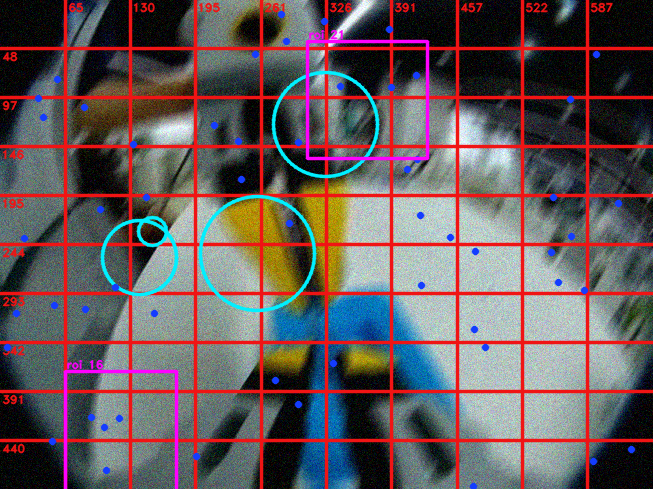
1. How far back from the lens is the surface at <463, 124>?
4.01 meters
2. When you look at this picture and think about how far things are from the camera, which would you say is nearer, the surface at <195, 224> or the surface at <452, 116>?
the surface at <195, 224>
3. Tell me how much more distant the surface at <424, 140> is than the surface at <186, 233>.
1.79 meters
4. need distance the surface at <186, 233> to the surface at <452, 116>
5.79 meters
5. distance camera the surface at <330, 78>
3.44 meters
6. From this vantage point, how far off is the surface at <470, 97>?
3.27 meters
